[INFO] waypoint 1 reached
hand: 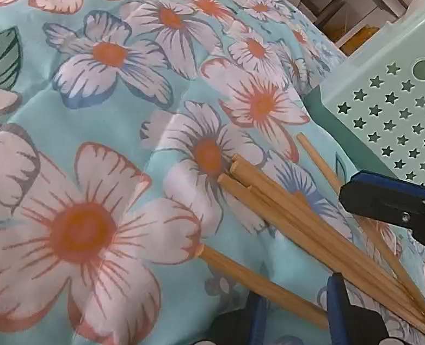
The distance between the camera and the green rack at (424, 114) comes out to 8.7 in.
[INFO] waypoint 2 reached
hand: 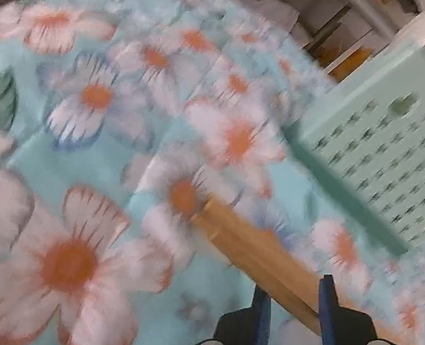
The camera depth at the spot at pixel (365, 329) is 3.1 in.
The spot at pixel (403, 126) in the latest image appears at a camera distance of 9.0 in.
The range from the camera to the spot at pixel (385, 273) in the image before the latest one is 6.8 in.
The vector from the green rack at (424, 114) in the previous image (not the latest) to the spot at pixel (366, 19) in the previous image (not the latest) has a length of 55.8 in.
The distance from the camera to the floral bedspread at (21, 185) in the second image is 4.2 in.
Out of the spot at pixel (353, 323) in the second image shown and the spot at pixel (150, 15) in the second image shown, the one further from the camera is the spot at pixel (150, 15) in the second image shown.
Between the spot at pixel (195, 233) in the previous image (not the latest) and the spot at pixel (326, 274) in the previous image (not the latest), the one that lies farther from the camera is the spot at pixel (326, 274) in the previous image (not the latest).
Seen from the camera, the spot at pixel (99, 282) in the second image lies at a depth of 4.2 in.
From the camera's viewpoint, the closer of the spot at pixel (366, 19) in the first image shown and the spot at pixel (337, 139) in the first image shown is the spot at pixel (337, 139) in the first image shown.
